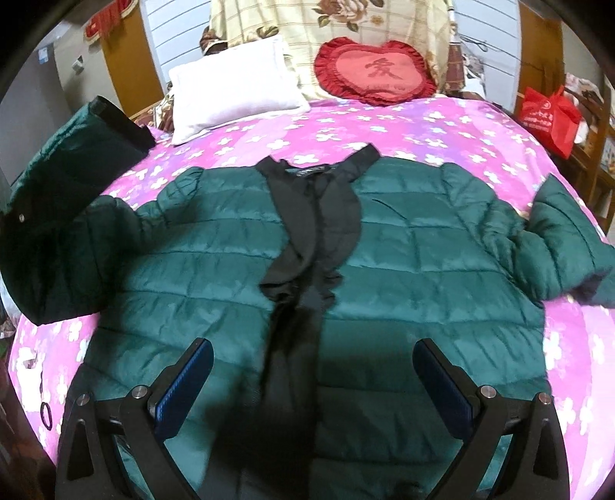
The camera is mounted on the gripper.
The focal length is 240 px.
what depth is pixel column 406, row 364 at
Tell me briefly.
The depth is 137 mm.
pixel column 356, row 274 further than 80 mm from cam
Reply YES or NO.
YES
Please estimate how far pixel column 406, row 364 lies from pixel column 316, row 287. Tell me briefly.
~85 mm
What distance is pixel column 280, row 468 from the camera at? Tell me briefly.
Depth: 103 mm.
What depth would a depth sensor at the camera report for pixel column 299, row 309? Tell me briefly.
Estimated at 166 mm.
camera to pixel column 509, row 230 distance pls
Tell me briefly.
I'd estimate 183 mm.
I'd like the distance from the camera to pixel column 306, row 79. Tell me briefly.
Somewhere near 660 mm.
How far does pixel column 316, row 287 lie from the point of view of this shot? Tell me briefly.
Estimated at 176 mm.
